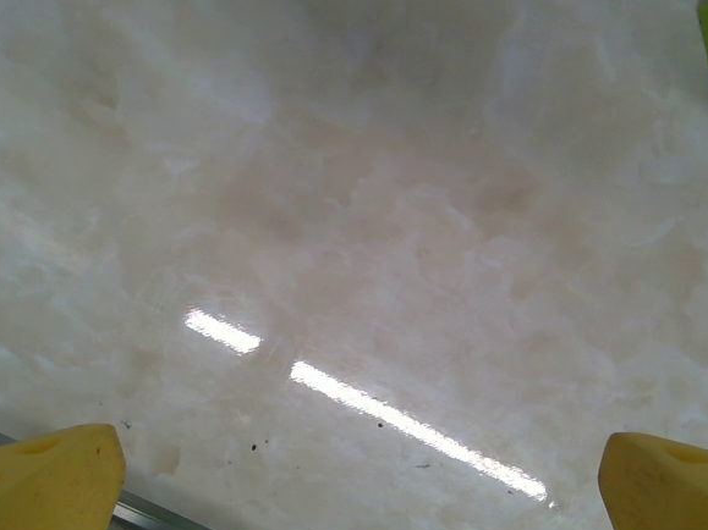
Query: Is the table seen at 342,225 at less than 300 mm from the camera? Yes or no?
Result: Yes.
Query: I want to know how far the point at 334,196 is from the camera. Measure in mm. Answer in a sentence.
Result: Looking through the camera, the point at 334,196 is about 187 mm away.
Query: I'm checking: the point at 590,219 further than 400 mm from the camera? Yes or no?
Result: No.
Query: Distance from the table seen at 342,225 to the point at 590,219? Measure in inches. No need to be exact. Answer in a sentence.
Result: The table seen at 342,225 lies at a distance from the point at 590,219 of about 4 in.
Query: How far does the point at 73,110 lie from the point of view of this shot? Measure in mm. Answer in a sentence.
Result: The range from the camera to the point at 73,110 is 179 mm.
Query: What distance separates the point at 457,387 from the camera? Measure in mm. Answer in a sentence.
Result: The point at 457,387 lies at roughly 204 mm from the camera.
